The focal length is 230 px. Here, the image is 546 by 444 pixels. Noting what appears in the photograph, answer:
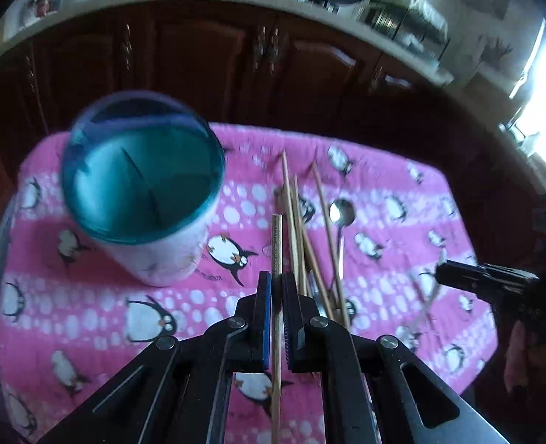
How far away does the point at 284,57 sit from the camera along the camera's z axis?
0.574 meters

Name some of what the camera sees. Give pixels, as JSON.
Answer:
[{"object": "single wooden chopstick", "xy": [276, 297]}]

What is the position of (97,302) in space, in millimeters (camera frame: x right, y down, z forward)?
(-173, 78, 163)

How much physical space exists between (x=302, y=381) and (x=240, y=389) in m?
0.059

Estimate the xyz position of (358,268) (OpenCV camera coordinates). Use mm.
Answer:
(110, 59, 273)

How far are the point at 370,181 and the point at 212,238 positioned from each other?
0.265 meters

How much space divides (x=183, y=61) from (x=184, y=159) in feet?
1.891

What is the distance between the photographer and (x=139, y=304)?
180mm

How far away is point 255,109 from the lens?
28.31 inches

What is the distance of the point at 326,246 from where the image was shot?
28.0cm

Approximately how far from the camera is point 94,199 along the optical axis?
133 millimetres

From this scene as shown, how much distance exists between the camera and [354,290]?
0.828 ft

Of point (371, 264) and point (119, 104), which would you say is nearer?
point (119, 104)

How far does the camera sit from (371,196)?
347 millimetres

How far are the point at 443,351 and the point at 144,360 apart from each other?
0.368 metres

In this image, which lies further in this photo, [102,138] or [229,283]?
[229,283]

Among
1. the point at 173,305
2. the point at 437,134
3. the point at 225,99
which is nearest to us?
the point at 173,305

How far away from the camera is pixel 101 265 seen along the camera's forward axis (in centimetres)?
18.4
